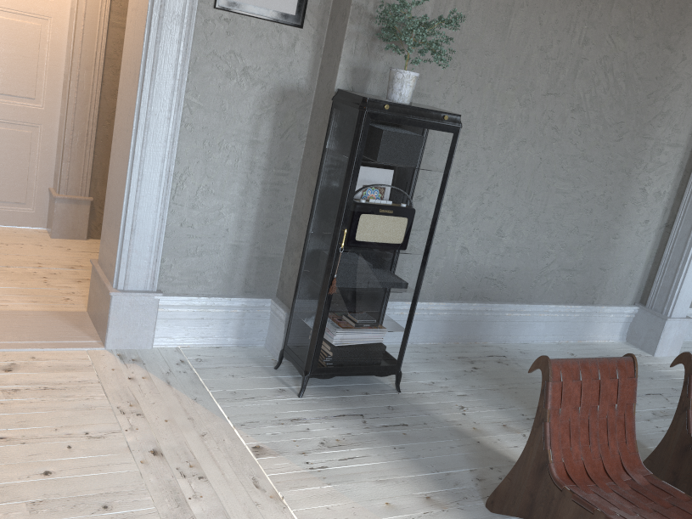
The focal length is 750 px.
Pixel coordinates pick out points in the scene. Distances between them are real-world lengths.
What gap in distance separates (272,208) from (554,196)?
198 centimetres

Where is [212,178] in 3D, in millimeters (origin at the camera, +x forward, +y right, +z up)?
(3755, -664, 401)

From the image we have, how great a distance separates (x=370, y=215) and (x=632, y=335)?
3.08 metres

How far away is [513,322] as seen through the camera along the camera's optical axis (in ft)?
16.7

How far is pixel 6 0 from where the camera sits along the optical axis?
481cm

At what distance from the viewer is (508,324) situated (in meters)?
5.08

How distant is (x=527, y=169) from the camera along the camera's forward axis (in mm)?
4720

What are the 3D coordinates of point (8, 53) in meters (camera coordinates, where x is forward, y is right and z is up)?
(4.92, -2.20, 1.33)

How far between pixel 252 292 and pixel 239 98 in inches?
41.0

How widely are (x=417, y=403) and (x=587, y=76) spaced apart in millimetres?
2344

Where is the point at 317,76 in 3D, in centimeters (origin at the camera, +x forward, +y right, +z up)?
(384, -14, 93)

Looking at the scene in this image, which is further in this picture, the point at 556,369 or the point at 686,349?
the point at 686,349

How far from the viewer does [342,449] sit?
327 centimetres

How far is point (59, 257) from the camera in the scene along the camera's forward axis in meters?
4.88

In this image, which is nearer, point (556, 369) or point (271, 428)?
point (556, 369)

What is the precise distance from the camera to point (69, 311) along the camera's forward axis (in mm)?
4063

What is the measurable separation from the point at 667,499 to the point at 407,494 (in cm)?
98

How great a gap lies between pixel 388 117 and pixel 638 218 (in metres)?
2.76

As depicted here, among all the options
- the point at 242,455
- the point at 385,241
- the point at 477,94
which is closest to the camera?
the point at 242,455

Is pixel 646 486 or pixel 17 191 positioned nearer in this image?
pixel 646 486

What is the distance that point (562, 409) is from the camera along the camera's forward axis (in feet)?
9.30

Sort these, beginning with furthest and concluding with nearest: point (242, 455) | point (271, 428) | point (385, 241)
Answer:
point (385, 241) > point (271, 428) > point (242, 455)

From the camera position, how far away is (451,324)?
483 cm
